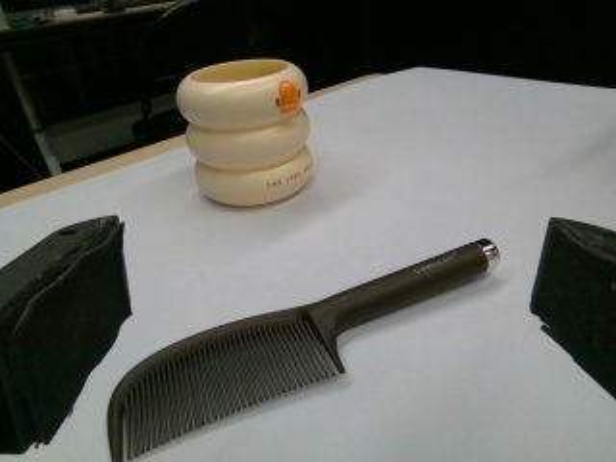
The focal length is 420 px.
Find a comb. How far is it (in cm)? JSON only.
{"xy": [251, 360], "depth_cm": 20.1}
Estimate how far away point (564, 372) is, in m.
0.189
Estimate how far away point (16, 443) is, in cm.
6.1
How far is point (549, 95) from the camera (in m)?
0.528
